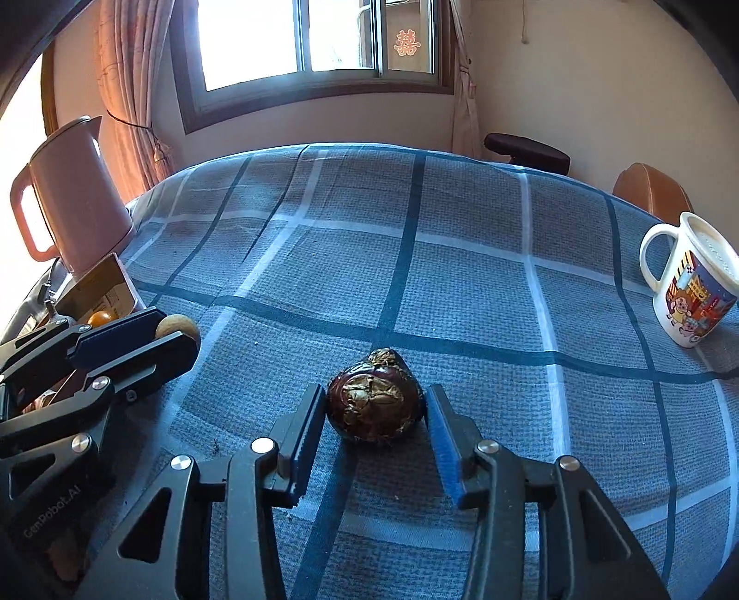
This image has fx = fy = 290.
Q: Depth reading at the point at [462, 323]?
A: 0.168 m
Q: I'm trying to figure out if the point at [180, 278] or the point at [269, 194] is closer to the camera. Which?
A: the point at [180, 278]
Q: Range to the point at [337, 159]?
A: 0.258 m
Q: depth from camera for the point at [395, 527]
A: 0.095 m
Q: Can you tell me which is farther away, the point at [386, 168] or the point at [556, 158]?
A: the point at [556, 158]
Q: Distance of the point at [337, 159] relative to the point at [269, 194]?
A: 0.080 m
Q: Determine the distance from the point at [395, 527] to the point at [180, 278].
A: 0.255 m
